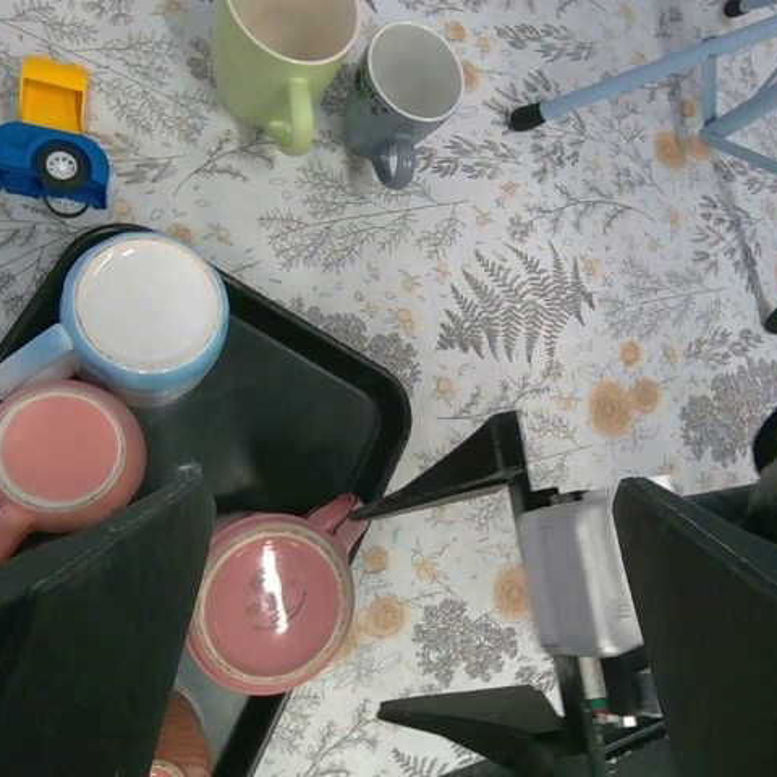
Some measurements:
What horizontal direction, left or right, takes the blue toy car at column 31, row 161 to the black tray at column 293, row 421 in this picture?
right
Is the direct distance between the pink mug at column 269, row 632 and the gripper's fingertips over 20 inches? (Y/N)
N
